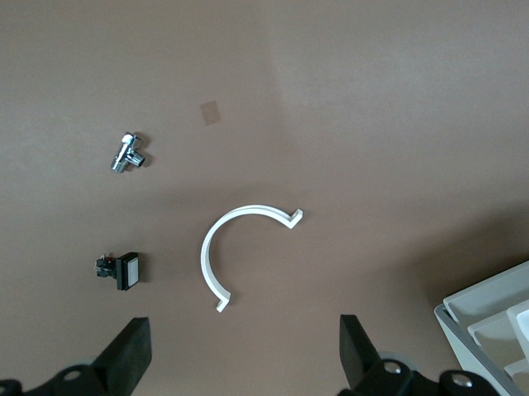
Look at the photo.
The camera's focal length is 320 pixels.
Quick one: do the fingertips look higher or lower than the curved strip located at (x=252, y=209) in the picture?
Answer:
lower
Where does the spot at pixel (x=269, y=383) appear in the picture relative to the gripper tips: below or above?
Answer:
below
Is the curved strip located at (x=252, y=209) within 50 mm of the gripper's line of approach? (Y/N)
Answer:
Y
